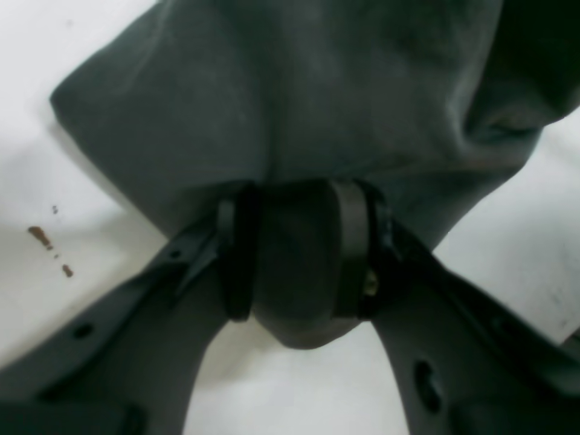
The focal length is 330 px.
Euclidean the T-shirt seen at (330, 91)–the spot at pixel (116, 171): 8 centimetres
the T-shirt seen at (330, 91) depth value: 11 centimetres
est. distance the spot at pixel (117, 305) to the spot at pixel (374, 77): 11 centimetres
